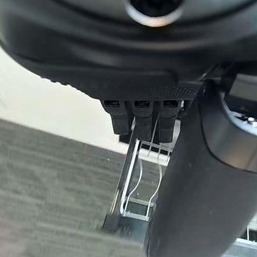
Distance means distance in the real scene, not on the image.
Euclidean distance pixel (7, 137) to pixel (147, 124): 797 millimetres
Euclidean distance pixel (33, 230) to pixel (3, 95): 451 millimetres
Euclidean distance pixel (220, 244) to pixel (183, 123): 53 millimetres
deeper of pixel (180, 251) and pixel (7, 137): pixel (7, 137)
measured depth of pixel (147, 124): 154 millimetres
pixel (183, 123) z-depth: 69 millimetres
